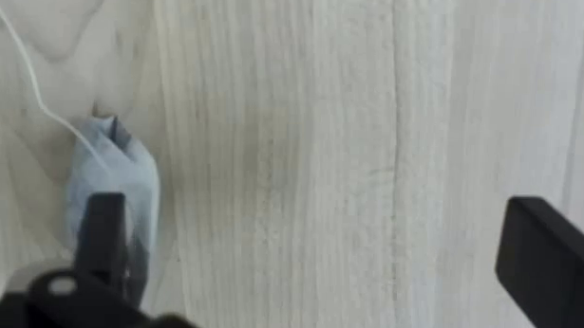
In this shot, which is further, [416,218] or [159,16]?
[416,218]

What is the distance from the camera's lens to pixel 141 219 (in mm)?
186

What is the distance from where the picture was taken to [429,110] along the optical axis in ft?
0.692

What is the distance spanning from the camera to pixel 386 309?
23.7 centimetres

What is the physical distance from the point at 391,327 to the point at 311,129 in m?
0.081

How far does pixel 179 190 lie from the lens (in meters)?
0.194

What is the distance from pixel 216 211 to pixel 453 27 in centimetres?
8.4

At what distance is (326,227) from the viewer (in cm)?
21.6

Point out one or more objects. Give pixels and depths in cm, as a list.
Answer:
- bench (379, 53): 19.8 cm

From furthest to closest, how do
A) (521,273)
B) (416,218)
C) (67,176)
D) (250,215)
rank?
(416,218)
(250,215)
(67,176)
(521,273)

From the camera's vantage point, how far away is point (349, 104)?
201mm

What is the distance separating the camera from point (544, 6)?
0.688 feet

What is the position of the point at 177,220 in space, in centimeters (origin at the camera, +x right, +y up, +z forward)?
(-3.3, -1.6, 19.8)

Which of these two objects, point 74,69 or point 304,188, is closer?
point 74,69

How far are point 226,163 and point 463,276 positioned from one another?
0.095 m

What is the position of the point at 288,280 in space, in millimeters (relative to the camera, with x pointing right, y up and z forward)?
(-2, -36, 219)

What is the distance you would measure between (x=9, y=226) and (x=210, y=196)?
0.056 meters

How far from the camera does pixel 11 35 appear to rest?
16.2cm
